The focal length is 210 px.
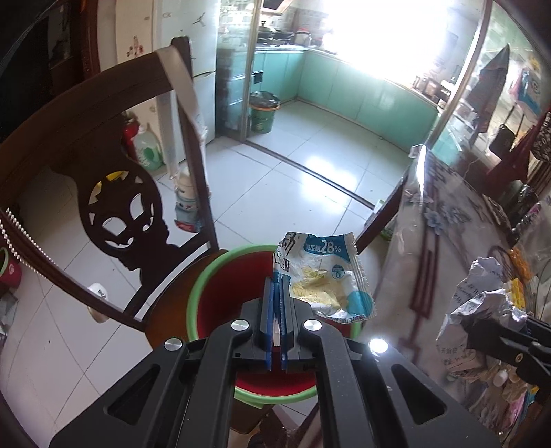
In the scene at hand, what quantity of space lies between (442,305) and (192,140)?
0.509m

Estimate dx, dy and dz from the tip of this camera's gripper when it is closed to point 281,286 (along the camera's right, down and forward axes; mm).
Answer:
(3, -5, -17)

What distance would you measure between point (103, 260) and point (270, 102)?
168.8cm

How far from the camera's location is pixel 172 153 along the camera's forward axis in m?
0.399

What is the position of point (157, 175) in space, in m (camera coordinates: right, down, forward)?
(-0.853, -0.407, 1.311)

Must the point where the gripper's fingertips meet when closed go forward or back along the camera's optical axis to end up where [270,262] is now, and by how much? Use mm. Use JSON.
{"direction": "forward", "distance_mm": 224}

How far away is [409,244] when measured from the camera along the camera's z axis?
0.297 meters

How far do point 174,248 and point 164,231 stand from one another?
6.3 cm

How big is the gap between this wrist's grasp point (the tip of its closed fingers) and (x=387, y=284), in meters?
0.215

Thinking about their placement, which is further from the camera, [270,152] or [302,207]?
[270,152]

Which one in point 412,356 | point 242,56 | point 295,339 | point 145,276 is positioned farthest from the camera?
point 242,56

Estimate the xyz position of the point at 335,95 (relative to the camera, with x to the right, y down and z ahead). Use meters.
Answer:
(0.737, -1.672, 2.141)

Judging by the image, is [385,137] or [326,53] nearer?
[326,53]

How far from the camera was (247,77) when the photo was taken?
3.846ft

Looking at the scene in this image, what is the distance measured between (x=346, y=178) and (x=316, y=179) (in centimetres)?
26.5

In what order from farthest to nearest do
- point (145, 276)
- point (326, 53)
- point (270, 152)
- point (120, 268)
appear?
1. point (326, 53)
2. point (270, 152)
3. point (120, 268)
4. point (145, 276)

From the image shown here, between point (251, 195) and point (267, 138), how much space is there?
0.729 m

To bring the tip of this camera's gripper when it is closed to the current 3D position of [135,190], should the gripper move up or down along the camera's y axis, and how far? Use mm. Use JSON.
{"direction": "up", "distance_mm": 108}

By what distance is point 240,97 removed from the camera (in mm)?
1354

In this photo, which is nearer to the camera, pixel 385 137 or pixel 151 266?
pixel 151 266

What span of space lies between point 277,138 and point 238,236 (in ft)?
3.478

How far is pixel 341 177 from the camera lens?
1545mm

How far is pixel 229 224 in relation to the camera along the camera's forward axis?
1159 mm

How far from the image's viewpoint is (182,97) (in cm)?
27.9

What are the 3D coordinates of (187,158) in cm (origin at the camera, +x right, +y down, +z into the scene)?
(-18.1, -15.0, 38.8)

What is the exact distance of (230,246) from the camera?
1.082 metres

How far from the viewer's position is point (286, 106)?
2216mm
